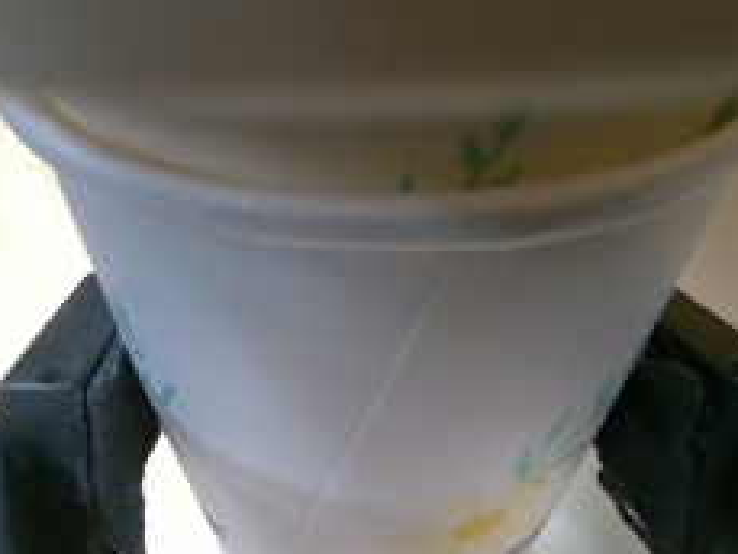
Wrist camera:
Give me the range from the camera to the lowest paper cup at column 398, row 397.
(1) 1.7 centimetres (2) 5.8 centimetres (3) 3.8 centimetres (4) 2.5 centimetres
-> 2
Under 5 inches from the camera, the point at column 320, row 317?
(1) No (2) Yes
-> 2
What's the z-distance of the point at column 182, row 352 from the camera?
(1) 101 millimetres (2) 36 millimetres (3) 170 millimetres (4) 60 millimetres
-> 4
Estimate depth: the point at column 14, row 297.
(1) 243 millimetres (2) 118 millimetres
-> 1
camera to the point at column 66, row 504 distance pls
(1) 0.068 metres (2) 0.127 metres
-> 1
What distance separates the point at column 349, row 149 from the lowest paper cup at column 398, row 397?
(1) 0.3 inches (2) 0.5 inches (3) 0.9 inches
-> 3
